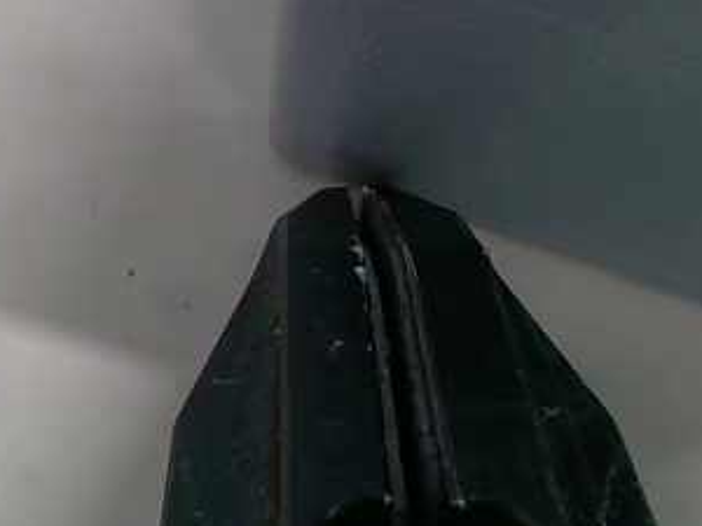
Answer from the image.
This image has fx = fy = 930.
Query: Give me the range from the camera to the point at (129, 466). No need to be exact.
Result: 9 cm
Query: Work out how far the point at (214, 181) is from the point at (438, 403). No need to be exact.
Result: 4 cm
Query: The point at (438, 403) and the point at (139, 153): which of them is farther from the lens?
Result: The point at (139, 153)
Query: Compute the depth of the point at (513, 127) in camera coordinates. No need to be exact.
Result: 8 cm
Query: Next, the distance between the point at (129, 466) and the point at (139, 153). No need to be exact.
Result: 3 cm
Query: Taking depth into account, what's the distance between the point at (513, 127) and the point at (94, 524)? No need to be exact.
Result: 5 cm
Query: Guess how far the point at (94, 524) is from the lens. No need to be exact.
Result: 9 cm
